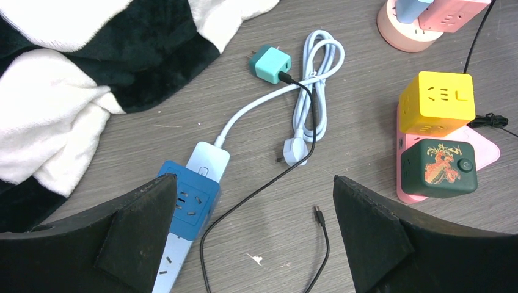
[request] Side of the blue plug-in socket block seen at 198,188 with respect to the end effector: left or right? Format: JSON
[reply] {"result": "left"}
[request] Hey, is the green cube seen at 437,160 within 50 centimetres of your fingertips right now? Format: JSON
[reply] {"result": true}
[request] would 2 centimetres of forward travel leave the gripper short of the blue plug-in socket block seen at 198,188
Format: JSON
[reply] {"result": true}
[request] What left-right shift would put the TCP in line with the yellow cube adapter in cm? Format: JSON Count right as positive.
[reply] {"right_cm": 20.9}
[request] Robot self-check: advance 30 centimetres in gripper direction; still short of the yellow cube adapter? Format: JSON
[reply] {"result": false}
